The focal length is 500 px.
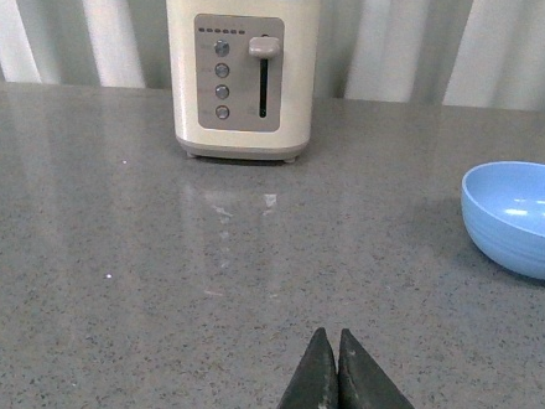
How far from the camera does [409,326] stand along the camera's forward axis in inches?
12.69

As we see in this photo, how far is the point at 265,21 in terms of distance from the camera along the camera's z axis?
1.506ft

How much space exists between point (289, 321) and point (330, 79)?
55.6 cm

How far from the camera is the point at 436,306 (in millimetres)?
342

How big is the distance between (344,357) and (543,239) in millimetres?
290

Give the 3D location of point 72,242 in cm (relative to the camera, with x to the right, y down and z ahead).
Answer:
(-16.4, 3.1, 40.5)

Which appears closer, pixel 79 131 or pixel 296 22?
pixel 296 22

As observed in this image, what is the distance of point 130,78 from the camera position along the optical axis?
796 millimetres

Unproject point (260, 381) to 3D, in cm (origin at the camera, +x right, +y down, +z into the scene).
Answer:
(-0.7, 10.1, 27.7)

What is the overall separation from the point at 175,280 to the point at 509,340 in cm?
23.3

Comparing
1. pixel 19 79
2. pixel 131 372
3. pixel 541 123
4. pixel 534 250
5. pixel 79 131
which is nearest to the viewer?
pixel 131 372

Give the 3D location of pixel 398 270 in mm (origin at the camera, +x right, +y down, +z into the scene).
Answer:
(98, 52, 380)

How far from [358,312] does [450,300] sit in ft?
0.230

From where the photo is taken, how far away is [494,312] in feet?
1.105

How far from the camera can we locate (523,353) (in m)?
0.302

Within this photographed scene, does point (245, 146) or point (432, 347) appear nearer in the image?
point (432, 347)

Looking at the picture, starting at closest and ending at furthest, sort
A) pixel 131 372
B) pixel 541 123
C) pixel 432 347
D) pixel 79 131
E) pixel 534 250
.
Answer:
pixel 131 372 < pixel 432 347 < pixel 534 250 < pixel 79 131 < pixel 541 123

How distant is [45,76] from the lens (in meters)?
0.802

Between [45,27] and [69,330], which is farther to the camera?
[45,27]

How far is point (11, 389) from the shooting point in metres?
0.267

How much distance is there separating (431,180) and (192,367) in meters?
0.353

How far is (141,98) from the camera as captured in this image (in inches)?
30.29
